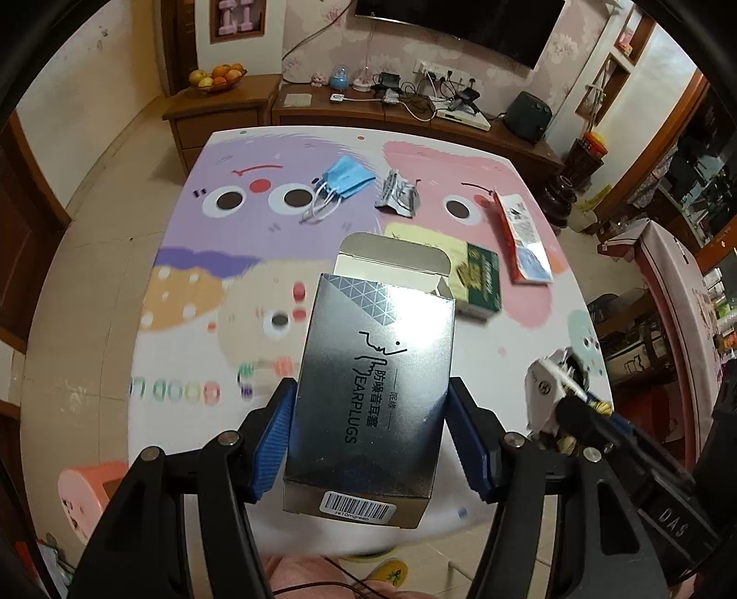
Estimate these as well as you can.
From the camera, how far is the point at <143, 267>? Answer in a sentence. Answer: From the viewpoint of this photo, the point at <143, 267> is 37.7 in away.
Distance, the point at <603, 287> to the point at <403, 426>? Answer in a sentence. Answer: The point at <603, 287> and the point at <403, 426> are 83.1 in apart.
Does the point at <204, 396> lie beyond 6 in of the camera? Reply YES or NO. Answer: YES
When you look at this photo, can you tell me which of the two, the point at <603, 287> or the point at <446, 387>, is positioned farther away from the camera that took it? Answer in a sentence. Answer: Seen from the camera, of the point at <603, 287> and the point at <446, 387> the further one is the point at <603, 287>.
depth of the point at <354, 404>
Answer in a sentence. Answer: The distance from the camera to the point at <354, 404> is 4.0 in.
For this image, determine the depth of the point at <318, 225>. Answer in a sentence. Answer: The point at <318, 225> lies at roughly 13.8 in from the camera.
